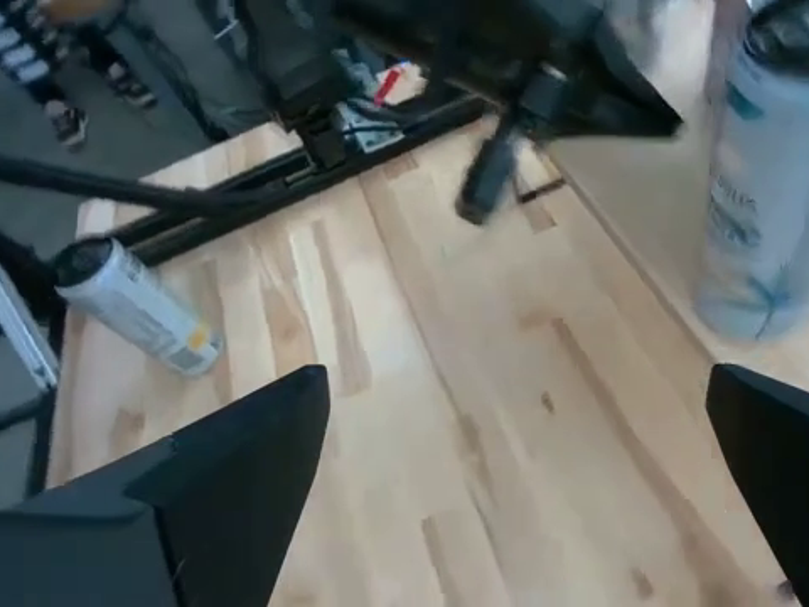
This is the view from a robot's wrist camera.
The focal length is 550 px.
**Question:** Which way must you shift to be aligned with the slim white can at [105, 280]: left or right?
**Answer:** The answer is left.

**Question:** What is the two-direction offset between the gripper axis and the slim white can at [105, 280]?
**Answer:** You'd move 30.3 cm left and 7.9 cm down.

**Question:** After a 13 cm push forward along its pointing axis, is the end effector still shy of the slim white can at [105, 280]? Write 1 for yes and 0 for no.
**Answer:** 1

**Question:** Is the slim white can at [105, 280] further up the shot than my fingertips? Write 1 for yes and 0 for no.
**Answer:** 1.

